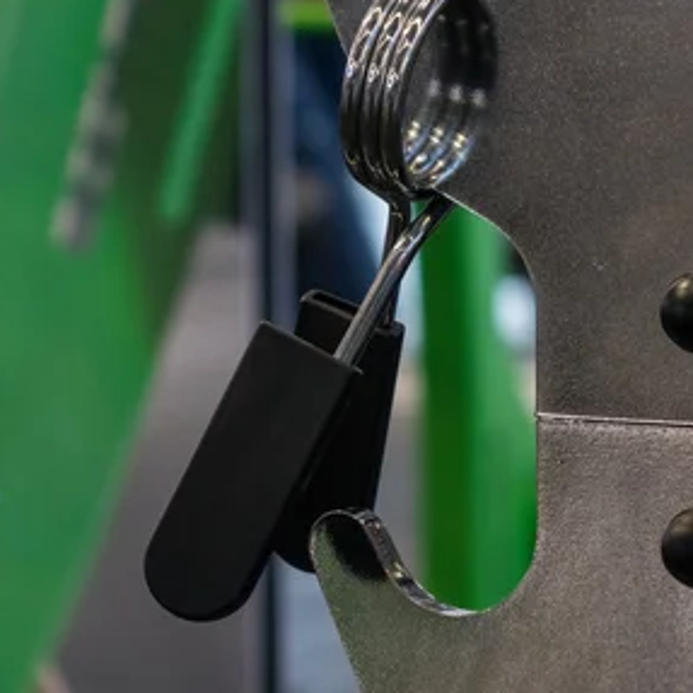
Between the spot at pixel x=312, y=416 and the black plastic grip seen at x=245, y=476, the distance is 2.4 cm.
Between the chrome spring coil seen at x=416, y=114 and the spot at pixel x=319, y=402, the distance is 7.8 cm.
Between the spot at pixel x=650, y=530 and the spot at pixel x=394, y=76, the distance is 13.1 cm.
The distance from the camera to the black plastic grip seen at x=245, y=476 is 88.7 cm.
